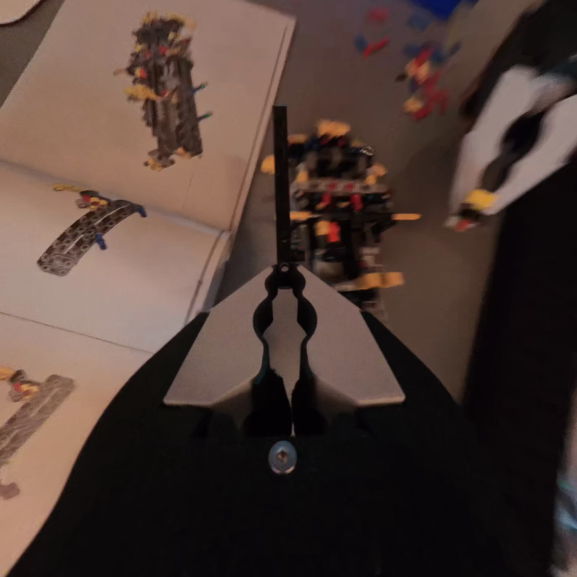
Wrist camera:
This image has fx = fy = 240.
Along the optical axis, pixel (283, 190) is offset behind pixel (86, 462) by 9 cm.
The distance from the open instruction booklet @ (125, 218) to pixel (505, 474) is 35 cm.
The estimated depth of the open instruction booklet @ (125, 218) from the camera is 16 cm.
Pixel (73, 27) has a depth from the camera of 21 cm.
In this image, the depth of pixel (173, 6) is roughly 23 cm.
